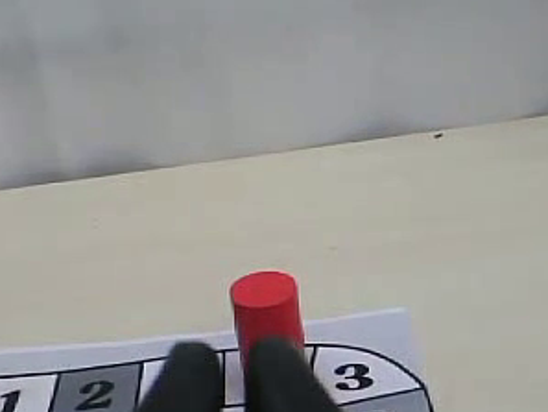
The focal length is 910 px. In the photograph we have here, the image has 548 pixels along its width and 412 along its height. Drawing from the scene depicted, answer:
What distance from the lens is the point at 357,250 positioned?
1.920 feet

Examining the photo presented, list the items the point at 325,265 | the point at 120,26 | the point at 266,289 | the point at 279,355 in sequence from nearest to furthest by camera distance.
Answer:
1. the point at 279,355
2. the point at 266,289
3. the point at 325,265
4. the point at 120,26

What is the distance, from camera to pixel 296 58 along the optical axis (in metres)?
0.705

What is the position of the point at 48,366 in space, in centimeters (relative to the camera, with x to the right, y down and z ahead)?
(-12.7, 9.1, 50.6)

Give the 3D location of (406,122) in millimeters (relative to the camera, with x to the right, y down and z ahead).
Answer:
(106, -67, 740)

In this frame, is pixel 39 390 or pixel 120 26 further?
pixel 120 26

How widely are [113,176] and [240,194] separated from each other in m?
0.122

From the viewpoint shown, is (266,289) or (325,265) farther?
(325,265)

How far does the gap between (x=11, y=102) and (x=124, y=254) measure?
17.9 centimetres

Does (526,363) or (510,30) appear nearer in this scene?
(526,363)

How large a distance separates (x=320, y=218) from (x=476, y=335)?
0.167m

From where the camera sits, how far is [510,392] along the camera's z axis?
1.474 feet

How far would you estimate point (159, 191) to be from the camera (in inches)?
27.48

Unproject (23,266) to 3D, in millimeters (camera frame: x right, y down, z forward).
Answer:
(-172, 42, 613)

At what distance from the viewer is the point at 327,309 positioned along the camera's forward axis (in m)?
0.529

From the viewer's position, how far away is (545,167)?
66.2 cm

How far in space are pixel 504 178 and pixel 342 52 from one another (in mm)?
156

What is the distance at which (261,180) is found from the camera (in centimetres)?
69.4

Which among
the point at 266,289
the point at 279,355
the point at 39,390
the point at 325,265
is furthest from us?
the point at 325,265

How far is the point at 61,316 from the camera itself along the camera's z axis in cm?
55.1

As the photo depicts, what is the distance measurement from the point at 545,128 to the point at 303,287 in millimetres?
279

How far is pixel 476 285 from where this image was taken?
1.756 ft

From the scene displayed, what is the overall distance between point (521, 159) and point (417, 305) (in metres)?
0.205
